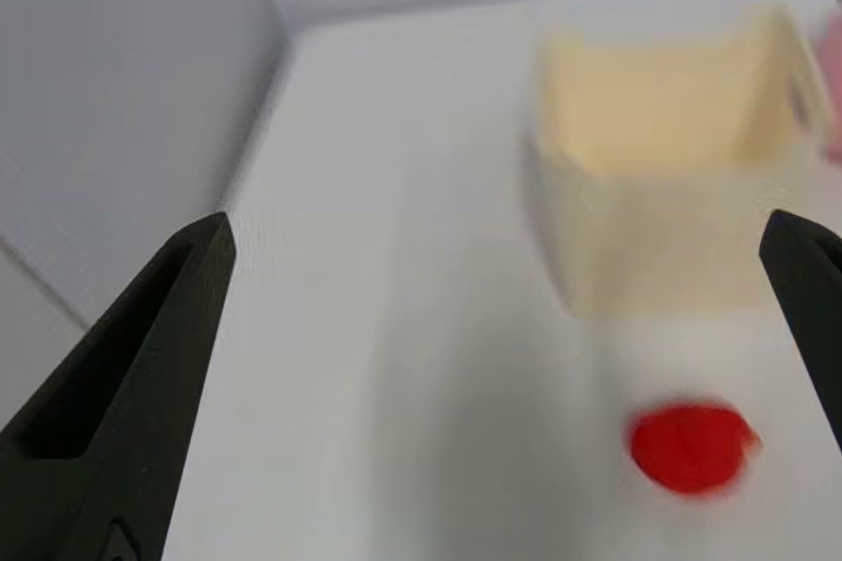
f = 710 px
[request] Not the length, the width: how wide is the duck seen at <691, 448>? A rough figure will do. Answer in a sentence.
[reply] Side to side, the width of the duck seen at <691, 448> is about 5 cm.
[request] Could you estimate how far the bin seen at <673, 158> is from the camera? A rough figure will do. Answer in a sentence.
[reply] Measured from the camera, the bin seen at <673, 158> is 39 cm away.
